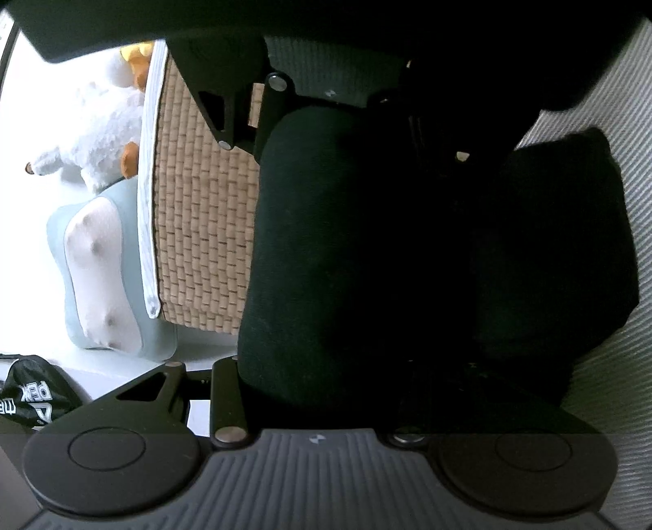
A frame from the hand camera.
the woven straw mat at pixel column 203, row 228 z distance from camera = 34.1 cm
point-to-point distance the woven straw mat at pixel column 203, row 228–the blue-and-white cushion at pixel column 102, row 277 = 21.7 cm
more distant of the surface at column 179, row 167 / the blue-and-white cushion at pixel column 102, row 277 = The blue-and-white cushion at pixel column 102, row 277
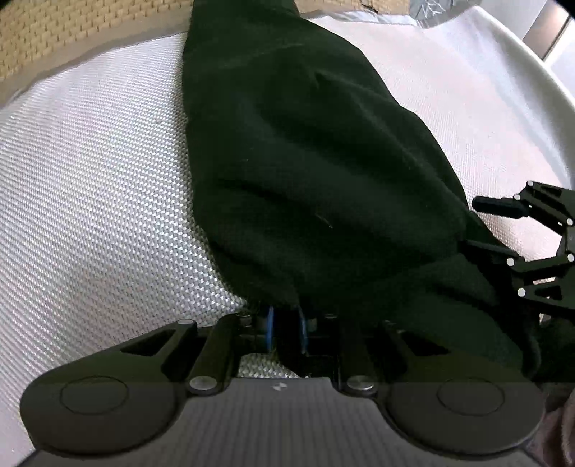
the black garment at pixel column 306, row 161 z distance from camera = 14.2 cm
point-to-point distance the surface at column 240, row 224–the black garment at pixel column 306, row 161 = 5.0 cm
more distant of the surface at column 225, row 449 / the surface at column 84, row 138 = The surface at column 84, row 138
